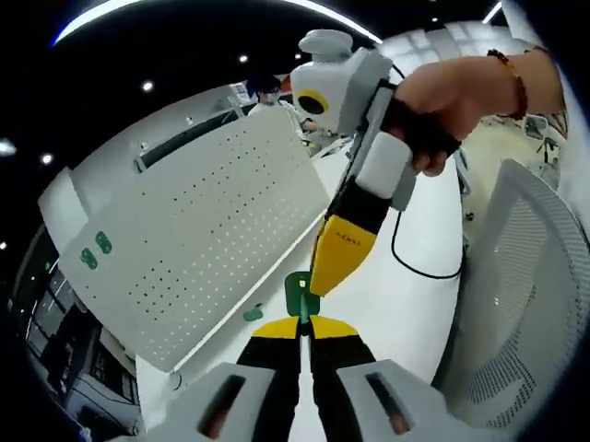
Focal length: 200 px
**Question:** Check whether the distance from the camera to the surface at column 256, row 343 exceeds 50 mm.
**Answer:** yep

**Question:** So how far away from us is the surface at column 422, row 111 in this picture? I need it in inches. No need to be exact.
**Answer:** roughly 4 in

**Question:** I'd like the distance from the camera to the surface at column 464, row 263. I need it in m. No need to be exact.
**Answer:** roughly 0.23 m

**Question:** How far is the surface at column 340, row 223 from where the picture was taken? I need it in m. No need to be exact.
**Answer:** roughly 0.09 m

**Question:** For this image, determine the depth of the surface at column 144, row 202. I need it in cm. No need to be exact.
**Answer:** roughly 29 cm

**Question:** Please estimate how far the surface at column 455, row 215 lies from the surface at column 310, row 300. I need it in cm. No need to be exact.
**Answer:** roughly 38 cm

